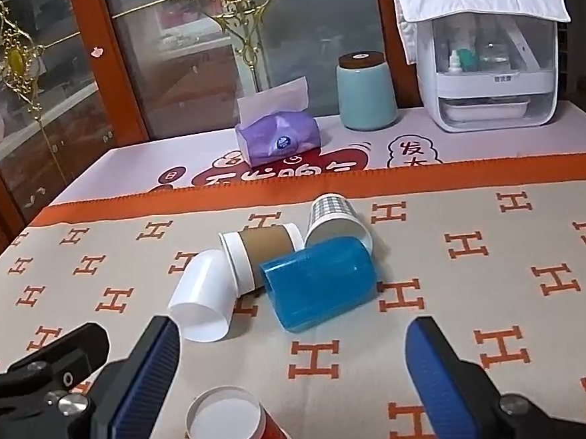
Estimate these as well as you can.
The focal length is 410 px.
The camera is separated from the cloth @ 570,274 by 14 inches.
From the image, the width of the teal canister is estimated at 4 inches.
